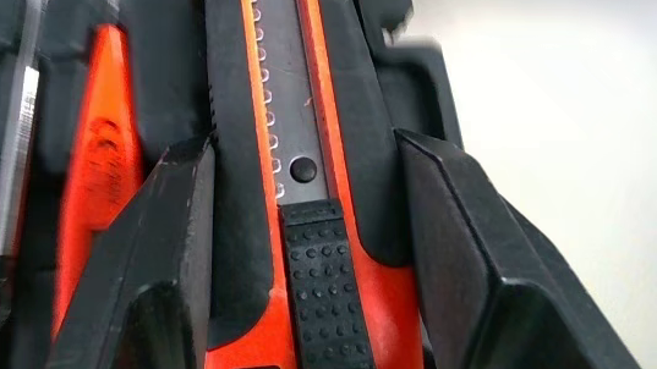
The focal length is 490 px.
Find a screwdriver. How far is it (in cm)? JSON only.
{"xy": [107, 166], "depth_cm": 9.3}
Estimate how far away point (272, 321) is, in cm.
8.3
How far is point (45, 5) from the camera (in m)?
0.104
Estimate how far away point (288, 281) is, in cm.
8.7
